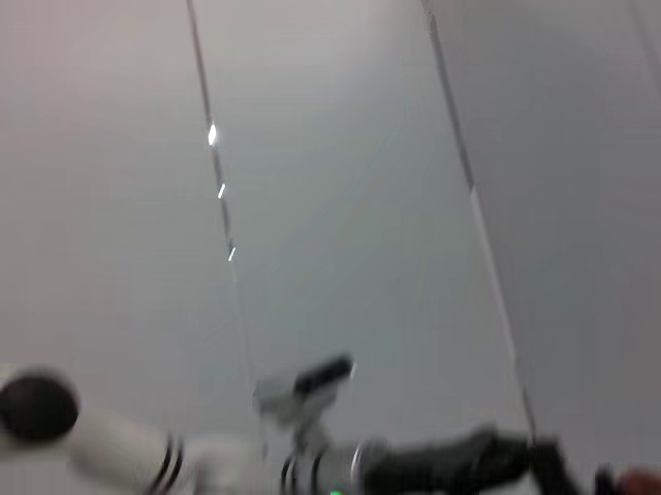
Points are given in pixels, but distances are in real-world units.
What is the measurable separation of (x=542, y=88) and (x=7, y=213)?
769 mm

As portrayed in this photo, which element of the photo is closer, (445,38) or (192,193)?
(192,193)

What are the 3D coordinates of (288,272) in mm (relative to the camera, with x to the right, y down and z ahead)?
(-74, 36, 940)

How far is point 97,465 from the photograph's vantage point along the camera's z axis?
55.2 cm

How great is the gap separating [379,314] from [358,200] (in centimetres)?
18.4

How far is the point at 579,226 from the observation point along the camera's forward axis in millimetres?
850

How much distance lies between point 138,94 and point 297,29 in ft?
0.940

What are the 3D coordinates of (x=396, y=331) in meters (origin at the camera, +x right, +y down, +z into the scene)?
(0.090, 0.127, 0.959)

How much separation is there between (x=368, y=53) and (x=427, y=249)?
35.4 cm

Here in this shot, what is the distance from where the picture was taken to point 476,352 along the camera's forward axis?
3.231 feet

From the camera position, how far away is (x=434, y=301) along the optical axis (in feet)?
3.239

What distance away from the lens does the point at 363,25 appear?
108.5 cm

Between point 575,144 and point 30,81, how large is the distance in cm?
77.8

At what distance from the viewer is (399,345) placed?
95.5cm

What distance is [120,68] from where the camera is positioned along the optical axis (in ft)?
3.140

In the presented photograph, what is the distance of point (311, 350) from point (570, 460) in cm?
40.1

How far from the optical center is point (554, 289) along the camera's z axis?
90.3 centimetres

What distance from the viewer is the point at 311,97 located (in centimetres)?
102.4

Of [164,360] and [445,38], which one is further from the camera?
[445,38]

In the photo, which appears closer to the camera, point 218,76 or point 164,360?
point 164,360

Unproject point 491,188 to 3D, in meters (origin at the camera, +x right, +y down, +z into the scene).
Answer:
(0.250, -0.099, 1.020)
